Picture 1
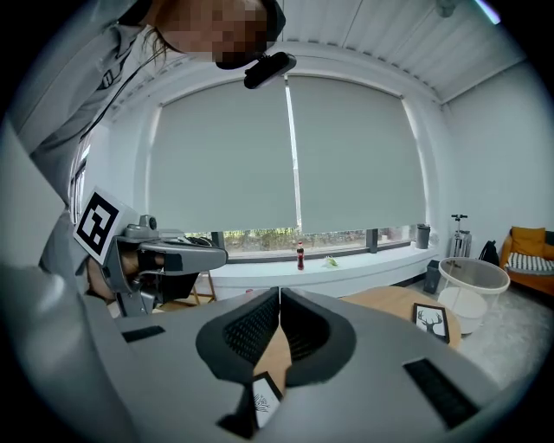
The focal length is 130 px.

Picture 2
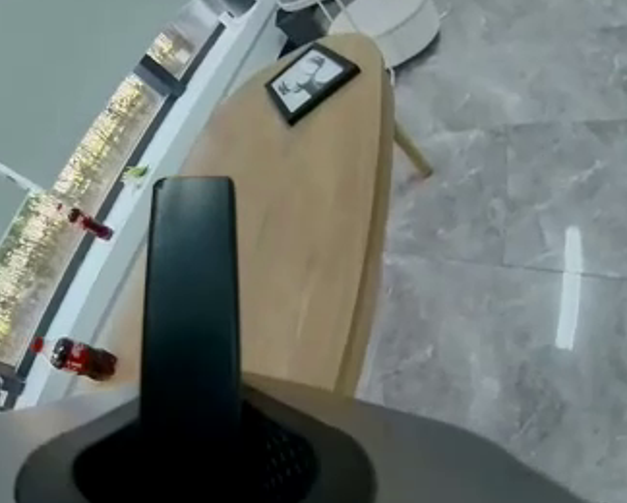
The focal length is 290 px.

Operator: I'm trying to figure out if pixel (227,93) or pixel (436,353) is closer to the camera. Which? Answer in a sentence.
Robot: Of the two, pixel (227,93) and pixel (436,353), the one nearest the camera is pixel (436,353).
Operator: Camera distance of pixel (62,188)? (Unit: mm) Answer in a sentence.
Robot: Seen from the camera, pixel (62,188) lies at a depth of 905 millimeters.
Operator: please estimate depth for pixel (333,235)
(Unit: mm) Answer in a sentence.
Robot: The camera depth at pixel (333,235) is 333 millimeters.
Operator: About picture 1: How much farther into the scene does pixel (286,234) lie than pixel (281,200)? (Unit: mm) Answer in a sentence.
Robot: With pixel (281,200) set to zero depth, pixel (286,234) sits at 180 millimeters.
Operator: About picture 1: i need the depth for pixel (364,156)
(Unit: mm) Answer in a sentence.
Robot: The distance from the camera to pixel (364,156) is 1090 millimeters.
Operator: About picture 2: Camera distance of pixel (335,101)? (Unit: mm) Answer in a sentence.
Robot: From where the picture was taken, pixel (335,101) is about 437 millimeters away.
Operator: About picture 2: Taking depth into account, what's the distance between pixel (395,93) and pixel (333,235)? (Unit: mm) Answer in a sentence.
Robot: Between pixel (395,93) and pixel (333,235), the distance is 915 millimeters.
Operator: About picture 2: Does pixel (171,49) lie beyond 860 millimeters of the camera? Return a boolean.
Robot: true
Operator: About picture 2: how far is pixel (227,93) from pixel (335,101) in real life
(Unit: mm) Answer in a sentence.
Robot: A straight line from pixel (335,101) to pixel (227,93) would be 1023 millimeters long.
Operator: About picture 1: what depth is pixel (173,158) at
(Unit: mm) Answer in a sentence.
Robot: Measured from the camera, pixel (173,158) is 1016 millimeters away.
